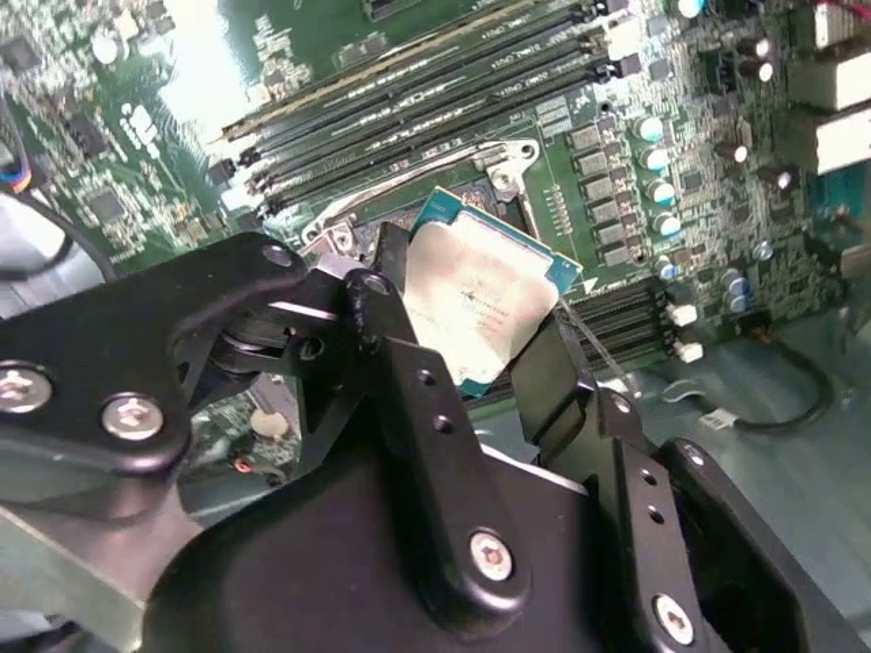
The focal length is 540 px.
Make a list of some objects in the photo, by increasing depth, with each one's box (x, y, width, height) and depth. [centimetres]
- green motherboard: [0, 0, 866, 367]; 20.9 cm
- black cable: [686, 335, 150, 99]; 21.0 cm
- black cable: [0, 190, 117, 92]; 22.0 cm

